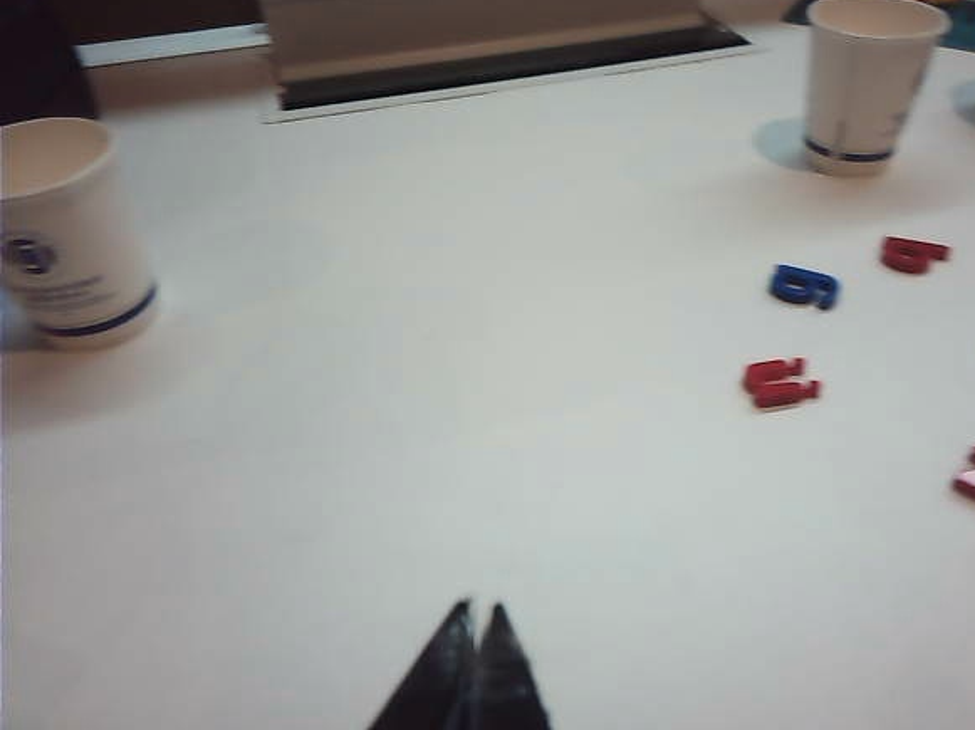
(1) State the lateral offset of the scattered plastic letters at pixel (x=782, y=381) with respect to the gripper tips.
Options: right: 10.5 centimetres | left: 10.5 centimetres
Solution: right: 10.5 centimetres
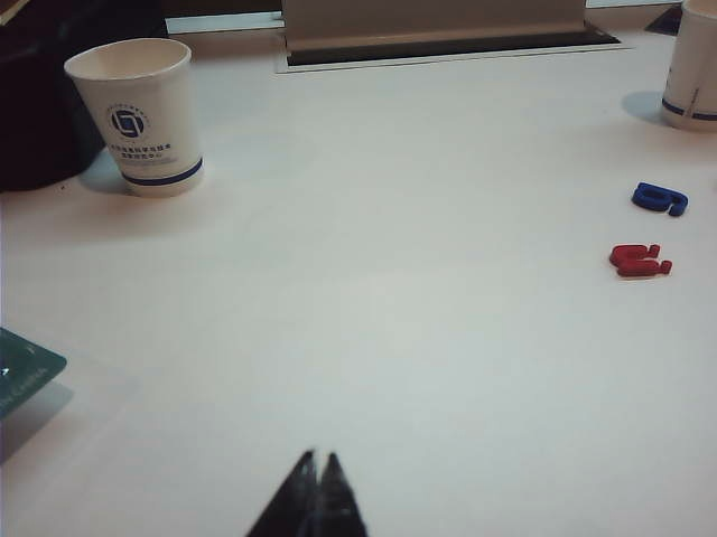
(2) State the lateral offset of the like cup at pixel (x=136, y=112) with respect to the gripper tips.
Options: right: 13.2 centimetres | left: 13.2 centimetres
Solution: left: 13.2 centimetres
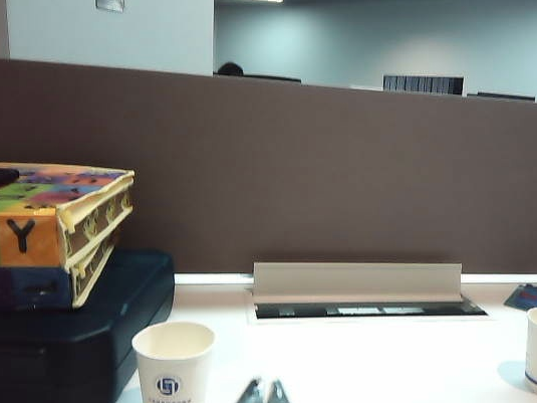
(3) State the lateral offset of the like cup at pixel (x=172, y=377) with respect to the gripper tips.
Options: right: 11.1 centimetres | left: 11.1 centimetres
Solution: left: 11.1 centimetres
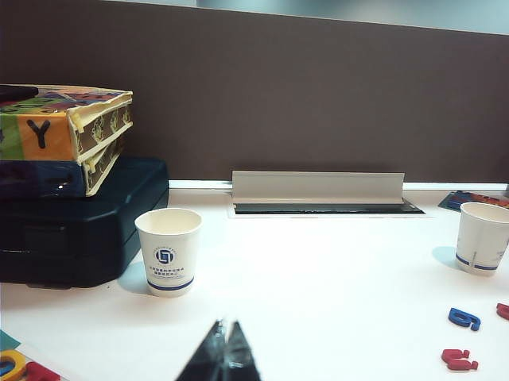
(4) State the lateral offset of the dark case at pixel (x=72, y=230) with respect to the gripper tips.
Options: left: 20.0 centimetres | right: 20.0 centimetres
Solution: left: 20.0 centimetres
